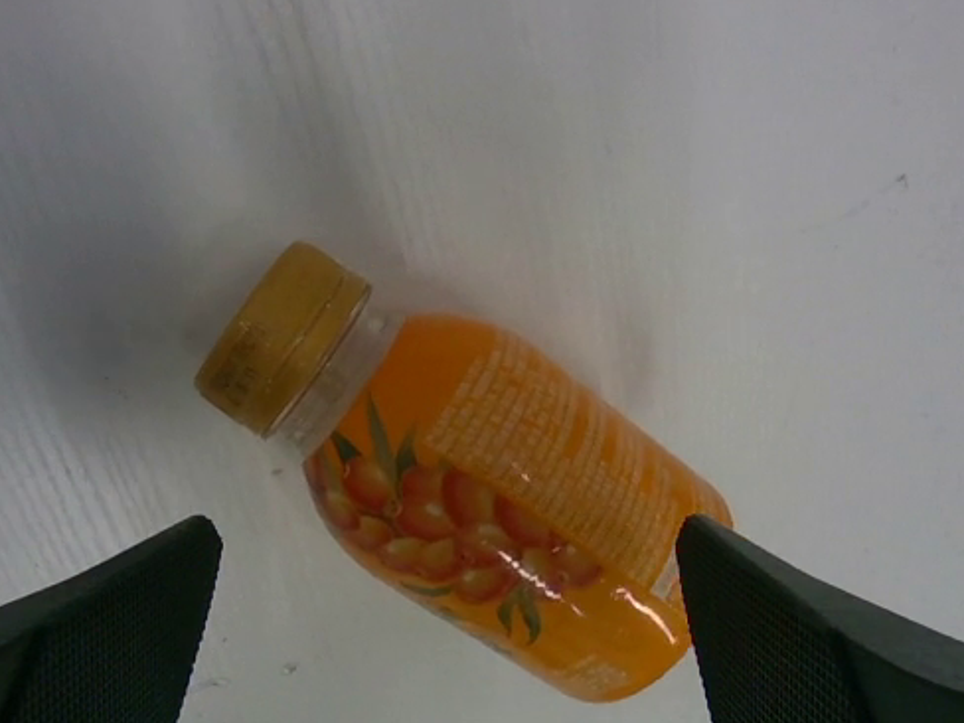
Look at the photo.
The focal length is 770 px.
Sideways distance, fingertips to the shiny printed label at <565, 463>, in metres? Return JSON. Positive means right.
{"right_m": 0.026}
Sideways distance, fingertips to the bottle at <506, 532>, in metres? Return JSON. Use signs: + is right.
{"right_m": 0.014}
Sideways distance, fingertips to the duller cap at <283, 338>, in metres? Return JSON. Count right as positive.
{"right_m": -0.029}
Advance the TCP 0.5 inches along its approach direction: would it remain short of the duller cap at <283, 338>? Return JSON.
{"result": true}
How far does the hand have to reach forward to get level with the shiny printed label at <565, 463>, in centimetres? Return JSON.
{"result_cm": 2.0}
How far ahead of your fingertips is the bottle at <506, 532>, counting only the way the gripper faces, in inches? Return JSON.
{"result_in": 0.3}
